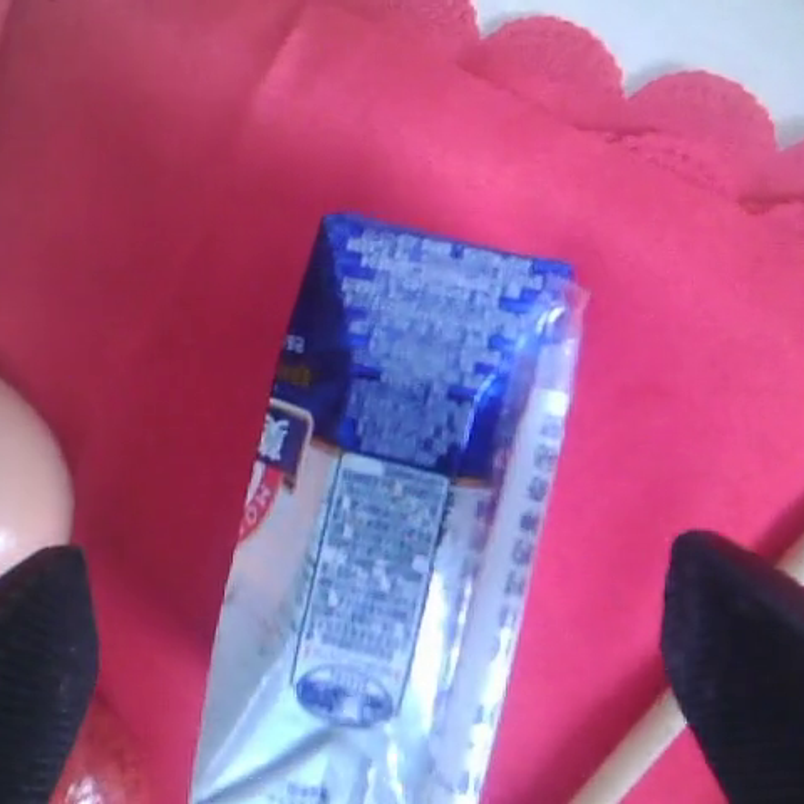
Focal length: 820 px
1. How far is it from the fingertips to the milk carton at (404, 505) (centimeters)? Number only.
1.7
